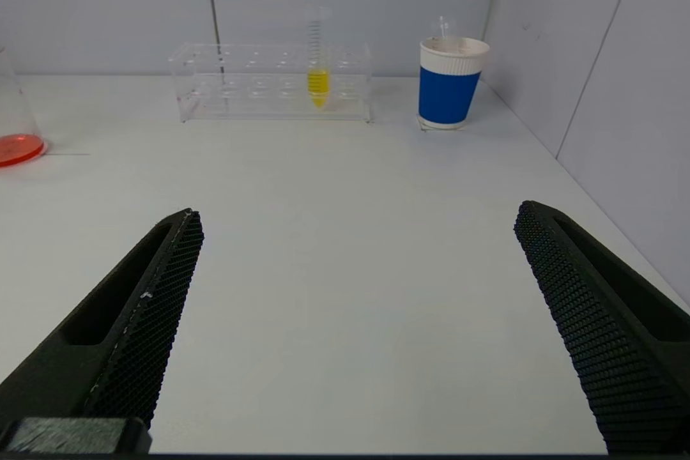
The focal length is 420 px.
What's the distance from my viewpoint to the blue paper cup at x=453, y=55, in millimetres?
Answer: 441 mm
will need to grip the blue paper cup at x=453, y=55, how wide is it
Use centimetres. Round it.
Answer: 6 cm
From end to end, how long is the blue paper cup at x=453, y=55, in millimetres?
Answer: 110 mm
